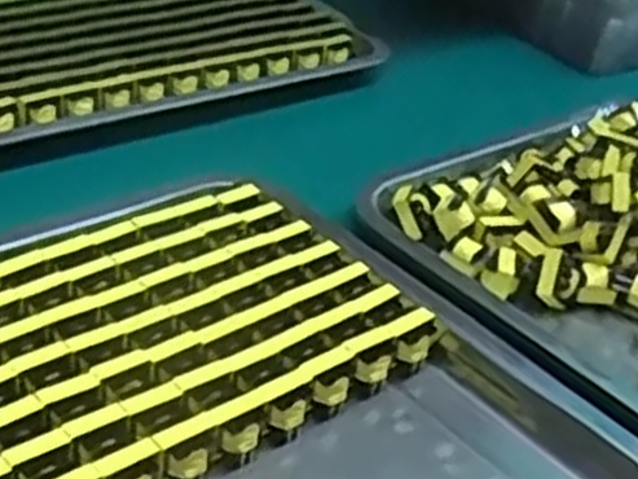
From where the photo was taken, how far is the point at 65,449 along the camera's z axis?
350mm

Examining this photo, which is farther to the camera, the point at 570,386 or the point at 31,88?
the point at 31,88

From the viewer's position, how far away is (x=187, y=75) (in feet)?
2.035

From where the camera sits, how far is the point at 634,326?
504 millimetres

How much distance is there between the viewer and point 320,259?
0.474 m

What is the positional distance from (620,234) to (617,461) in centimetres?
14.5

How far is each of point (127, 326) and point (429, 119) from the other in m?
0.366

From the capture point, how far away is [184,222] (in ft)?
1.589

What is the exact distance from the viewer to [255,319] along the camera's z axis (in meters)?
0.430

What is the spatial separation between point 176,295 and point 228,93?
236mm

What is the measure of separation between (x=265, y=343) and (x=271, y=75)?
28.6 centimetres

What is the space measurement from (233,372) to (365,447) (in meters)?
0.063

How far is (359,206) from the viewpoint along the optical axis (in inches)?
20.51

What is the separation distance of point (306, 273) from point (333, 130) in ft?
0.793

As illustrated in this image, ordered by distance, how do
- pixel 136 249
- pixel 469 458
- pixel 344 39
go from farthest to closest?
1. pixel 344 39
2. pixel 136 249
3. pixel 469 458

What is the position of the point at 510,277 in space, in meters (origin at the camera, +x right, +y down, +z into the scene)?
(0.094, 0.019, 0.499)

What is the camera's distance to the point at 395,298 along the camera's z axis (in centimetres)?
45.6

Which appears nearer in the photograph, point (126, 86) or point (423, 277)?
point (423, 277)

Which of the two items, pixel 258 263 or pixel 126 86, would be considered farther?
pixel 126 86

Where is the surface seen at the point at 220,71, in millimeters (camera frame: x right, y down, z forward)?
(-63, -107, 632)

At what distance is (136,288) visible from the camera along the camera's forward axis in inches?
17.02

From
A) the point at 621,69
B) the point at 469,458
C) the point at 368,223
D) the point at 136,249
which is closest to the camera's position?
the point at 469,458

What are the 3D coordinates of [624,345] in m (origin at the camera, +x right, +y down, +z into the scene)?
(0.148, 0.052, 0.496)
